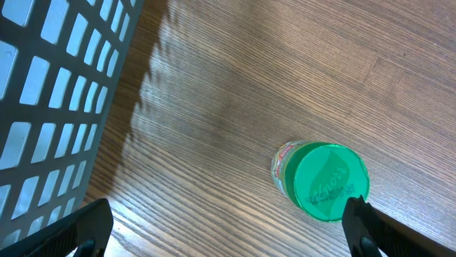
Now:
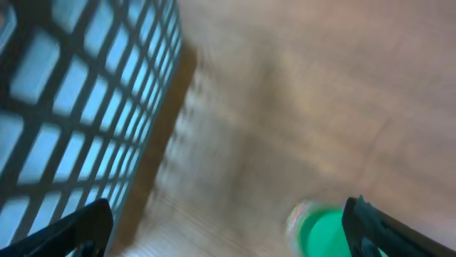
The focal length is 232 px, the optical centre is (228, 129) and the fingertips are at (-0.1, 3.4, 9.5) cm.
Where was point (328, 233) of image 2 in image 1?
[315, 169]
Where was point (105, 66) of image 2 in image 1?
out of view
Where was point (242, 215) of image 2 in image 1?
[226, 157]
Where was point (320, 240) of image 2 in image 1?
[307, 175]
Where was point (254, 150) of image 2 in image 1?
[237, 87]
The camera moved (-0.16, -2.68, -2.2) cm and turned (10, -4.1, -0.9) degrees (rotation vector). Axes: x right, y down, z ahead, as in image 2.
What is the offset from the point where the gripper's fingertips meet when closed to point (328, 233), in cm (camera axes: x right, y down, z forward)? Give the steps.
Match in image 1: (315, 169)
Lens distortion: small, but the point shifts too little to triangulate reliably
Depth by eye ≈ 20.1 cm
Right of the camera ≈ 8.8 cm
Down from the camera ≈ 9.1 cm
Offset = (right, down, depth) - fingertips = (8.8, 9.1, 20.1) - (-0.1, 3.4, 9.5) = (8.9, 5.7, 10.6) cm
Between the fingers? no
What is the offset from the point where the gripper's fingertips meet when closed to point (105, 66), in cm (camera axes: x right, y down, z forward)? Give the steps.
Match in image 1: out of view, so can't triangulate
Depth by eye ≈ 14.5 cm
Right of the camera = (x - centre x) × depth / focal length = (105 - 228) × 14.5 / 232 = -7.7 cm
Down from the camera = (y - centre y) × depth / focal length = (66 - 129) × 14.5 / 232 = -3.9 cm
Offset = (right, down, depth) - fingertips = (-7.7, -3.9, 14.5) - (-0.1, 3.4, 9.5) = (-7.6, -7.3, 5.0) cm
Between the fingers? no
